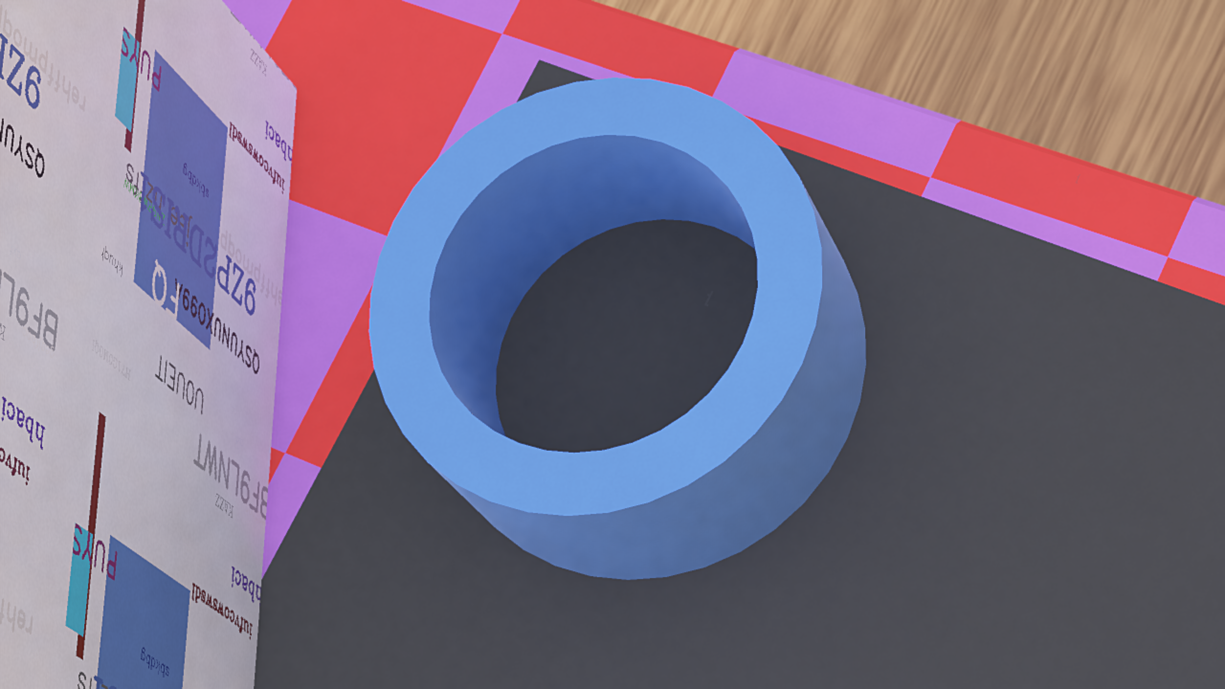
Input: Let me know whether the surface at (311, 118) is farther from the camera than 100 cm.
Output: No.
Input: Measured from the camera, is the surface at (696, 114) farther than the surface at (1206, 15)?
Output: No.
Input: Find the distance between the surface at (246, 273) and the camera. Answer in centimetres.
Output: 69.6
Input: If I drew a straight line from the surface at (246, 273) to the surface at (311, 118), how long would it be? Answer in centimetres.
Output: 5.7
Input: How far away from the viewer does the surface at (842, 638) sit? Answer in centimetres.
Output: 64.5
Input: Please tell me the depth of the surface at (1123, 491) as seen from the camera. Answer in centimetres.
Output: 63.9
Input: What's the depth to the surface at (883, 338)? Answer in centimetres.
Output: 66.8
